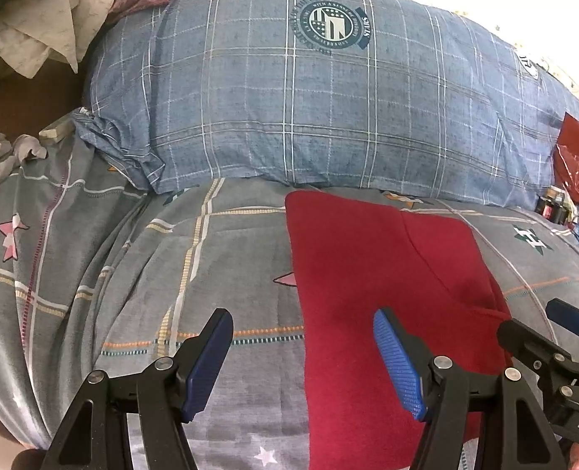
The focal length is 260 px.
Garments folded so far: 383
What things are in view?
Folded cloth, a large cushion, a patterned cover and gripper fingers
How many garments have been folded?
So far, 383 garments have been folded.
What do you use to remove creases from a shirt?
An iron or a steamer
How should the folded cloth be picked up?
Pinch a thick fold and lift gently
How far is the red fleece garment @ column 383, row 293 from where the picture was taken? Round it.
0.19 meters
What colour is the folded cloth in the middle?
Dark red
